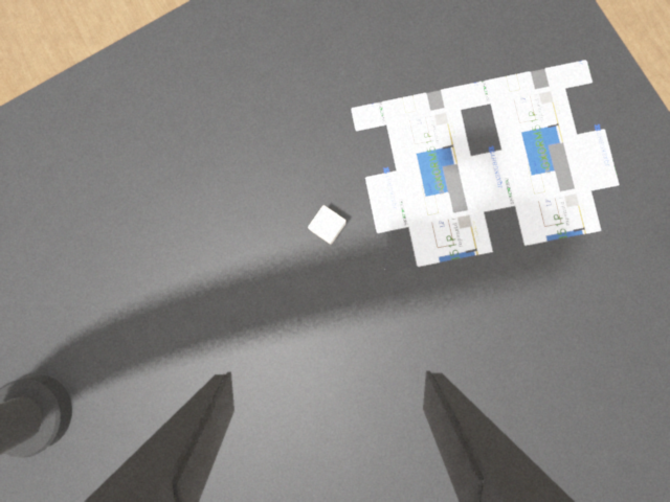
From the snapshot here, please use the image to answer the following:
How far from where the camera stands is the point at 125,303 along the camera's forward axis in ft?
1.334

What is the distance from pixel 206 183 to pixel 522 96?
408mm

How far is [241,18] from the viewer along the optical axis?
1.395 ft

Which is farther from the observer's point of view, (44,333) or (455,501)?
(44,333)

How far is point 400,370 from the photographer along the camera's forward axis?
39.2 centimetres

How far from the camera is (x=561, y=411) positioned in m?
0.384

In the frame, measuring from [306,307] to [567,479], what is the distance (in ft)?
1.184

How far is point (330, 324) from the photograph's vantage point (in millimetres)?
398

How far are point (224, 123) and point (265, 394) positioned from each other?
1.114ft

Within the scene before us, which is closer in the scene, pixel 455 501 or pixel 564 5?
pixel 455 501

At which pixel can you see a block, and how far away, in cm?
[327,225], 37.4 cm

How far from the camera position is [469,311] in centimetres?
39.4

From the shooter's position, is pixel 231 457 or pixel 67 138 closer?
pixel 231 457

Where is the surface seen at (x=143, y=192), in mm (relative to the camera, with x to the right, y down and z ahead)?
(-241, -73, 415)

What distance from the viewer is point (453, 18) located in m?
0.417

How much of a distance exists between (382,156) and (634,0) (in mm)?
1806

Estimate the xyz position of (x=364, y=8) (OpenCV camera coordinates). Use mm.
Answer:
(38, -310, 421)

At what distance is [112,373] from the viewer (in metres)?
0.402
